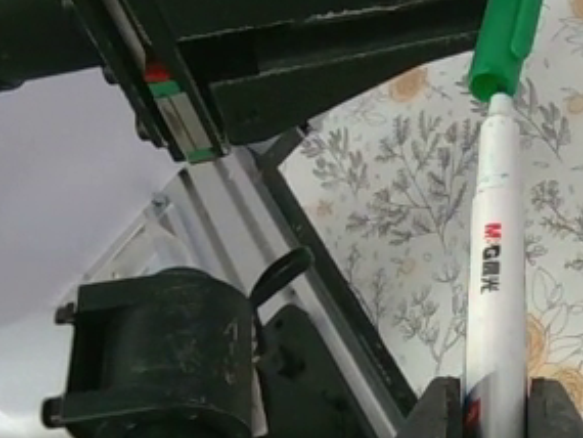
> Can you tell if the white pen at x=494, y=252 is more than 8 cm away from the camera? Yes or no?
yes
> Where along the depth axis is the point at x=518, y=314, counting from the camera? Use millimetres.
140
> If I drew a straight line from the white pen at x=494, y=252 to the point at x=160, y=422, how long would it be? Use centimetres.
25.1
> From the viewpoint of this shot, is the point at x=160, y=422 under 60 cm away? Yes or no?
yes
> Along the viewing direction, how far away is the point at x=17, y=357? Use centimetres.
39.4
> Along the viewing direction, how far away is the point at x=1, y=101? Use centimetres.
66.0
